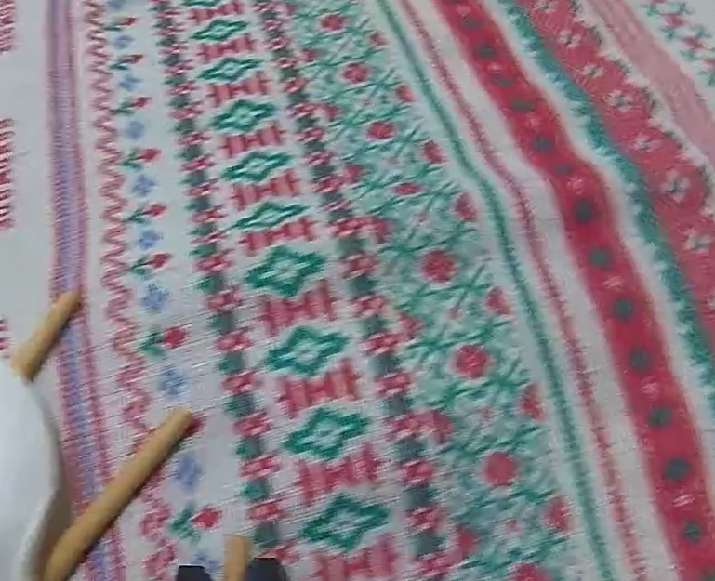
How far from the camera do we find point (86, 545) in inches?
4.05

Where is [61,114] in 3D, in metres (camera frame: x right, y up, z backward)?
(-0.073, 0.047, -0.148)

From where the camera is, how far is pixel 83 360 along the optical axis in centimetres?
11.8

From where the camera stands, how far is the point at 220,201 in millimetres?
134

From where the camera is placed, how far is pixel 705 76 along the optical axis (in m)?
0.154

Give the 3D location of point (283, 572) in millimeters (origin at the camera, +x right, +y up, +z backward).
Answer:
(-12, -48, -101)

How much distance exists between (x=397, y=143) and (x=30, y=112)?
94mm

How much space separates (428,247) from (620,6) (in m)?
0.106

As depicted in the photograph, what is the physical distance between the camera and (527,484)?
110 mm

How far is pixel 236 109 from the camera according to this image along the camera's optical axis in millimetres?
146

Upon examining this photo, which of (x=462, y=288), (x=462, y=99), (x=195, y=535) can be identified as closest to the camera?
(x=195, y=535)

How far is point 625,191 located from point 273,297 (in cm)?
8.3

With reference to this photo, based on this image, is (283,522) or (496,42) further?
(496,42)

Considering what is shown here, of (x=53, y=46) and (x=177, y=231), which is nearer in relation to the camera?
(x=177, y=231)

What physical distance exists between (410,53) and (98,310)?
9.7cm

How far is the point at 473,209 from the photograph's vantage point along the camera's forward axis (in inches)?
5.24

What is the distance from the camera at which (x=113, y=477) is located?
0.355ft

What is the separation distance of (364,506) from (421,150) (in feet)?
0.250

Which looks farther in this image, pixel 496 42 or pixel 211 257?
pixel 496 42

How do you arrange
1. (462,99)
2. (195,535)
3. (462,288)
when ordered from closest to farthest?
1. (195,535)
2. (462,288)
3. (462,99)

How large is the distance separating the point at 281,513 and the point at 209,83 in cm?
10.3

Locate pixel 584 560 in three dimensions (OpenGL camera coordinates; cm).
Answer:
(4.3, -4.6, -10.4)

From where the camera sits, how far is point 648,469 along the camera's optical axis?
4.39 inches
